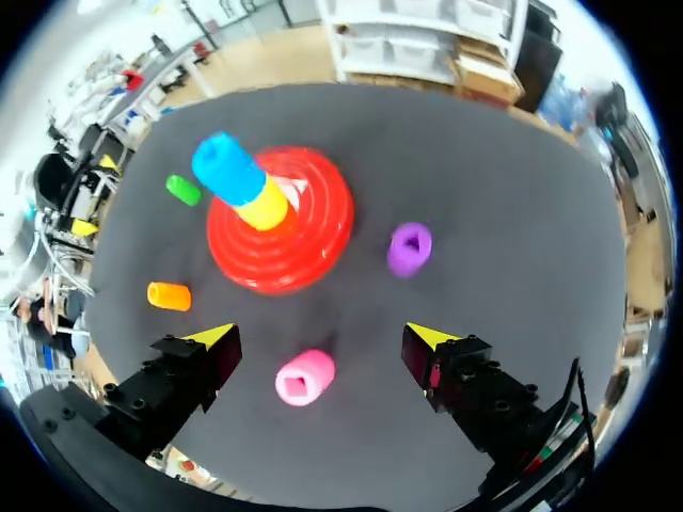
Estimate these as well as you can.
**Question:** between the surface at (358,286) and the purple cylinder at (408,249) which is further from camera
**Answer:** The surface at (358,286) is the more distant one.

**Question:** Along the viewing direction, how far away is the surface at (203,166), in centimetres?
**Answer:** Depth: 13.6 centimetres.

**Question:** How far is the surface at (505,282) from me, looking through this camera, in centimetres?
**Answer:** 17.7 centimetres, roughly.

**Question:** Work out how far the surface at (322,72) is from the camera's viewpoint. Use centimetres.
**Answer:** The depth is 145.1 centimetres.

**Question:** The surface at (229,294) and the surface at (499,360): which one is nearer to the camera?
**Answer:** The surface at (499,360) is closer to the camera.

